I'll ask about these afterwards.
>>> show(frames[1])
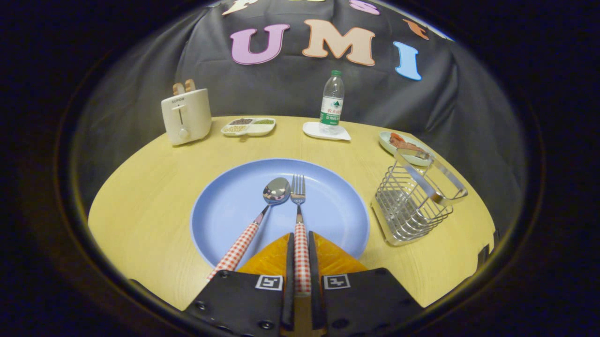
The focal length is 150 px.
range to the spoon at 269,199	18.6 centimeters.
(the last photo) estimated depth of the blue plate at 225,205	17.1 centimeters.
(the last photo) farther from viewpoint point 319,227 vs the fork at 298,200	The fork at 298,200.
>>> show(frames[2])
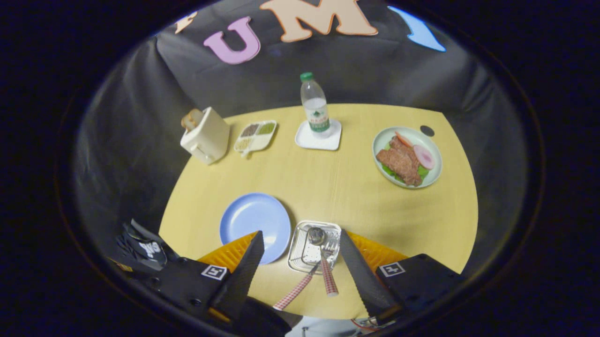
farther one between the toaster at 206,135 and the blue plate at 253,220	The toaster.
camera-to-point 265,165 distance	44.1 centimeters.
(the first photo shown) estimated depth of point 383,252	13.5 centimeters.
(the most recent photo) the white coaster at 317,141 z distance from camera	42.9 centimeters.
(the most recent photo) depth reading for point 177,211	44.8 centimeters.
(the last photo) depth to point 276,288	23.9 centimeters.
